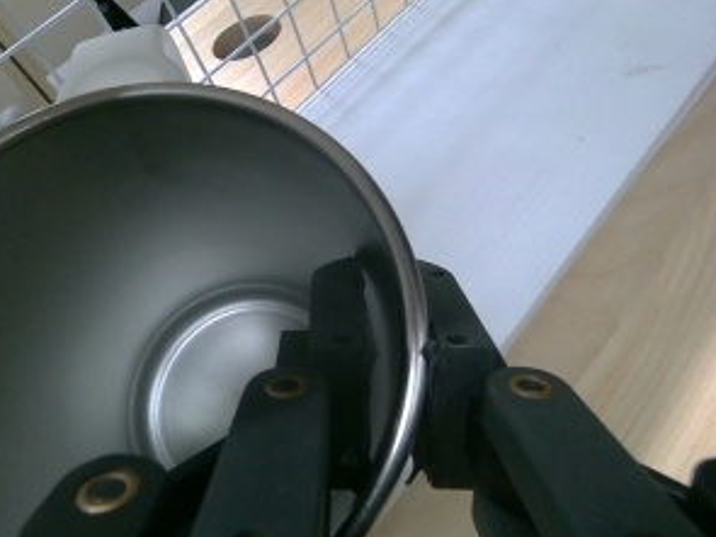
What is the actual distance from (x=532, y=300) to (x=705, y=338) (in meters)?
0.054

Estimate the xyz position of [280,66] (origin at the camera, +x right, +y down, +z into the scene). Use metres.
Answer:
(-0.046, -0.118, 0.305)

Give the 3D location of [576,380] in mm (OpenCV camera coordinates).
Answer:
(71, 36, 175)

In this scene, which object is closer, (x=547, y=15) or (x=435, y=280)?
(x=435, y=280)

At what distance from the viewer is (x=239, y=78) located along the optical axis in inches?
12.32

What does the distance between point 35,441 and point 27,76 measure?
5.739 feet

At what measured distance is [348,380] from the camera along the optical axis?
0.079 metres

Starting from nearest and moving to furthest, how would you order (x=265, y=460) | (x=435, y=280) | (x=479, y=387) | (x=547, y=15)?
(x=265, y=460)
(x=479, y=387)
(x=435, y=280)
(x=547, y=15)

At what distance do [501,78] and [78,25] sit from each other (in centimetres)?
177.0

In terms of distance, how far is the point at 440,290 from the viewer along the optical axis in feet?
0.319

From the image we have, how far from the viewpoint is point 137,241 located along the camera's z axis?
0.158 metres

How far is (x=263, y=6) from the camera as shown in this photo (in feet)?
1.154

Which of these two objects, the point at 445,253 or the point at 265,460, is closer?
the point at 265,460

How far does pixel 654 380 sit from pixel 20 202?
7.44 inches

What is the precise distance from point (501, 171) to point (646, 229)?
2.23 inches

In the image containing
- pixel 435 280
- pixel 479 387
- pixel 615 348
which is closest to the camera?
pixel 479 387

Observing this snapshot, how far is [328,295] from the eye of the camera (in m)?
0.093

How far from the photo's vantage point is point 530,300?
18.0cm

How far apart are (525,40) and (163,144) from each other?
0.190 metres

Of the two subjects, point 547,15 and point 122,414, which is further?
point 547,15

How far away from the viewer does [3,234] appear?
0.411 ft

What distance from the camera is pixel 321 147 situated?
10.3 cm

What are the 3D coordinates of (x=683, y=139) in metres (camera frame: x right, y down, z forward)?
(0.130, -0.052, 0.218)
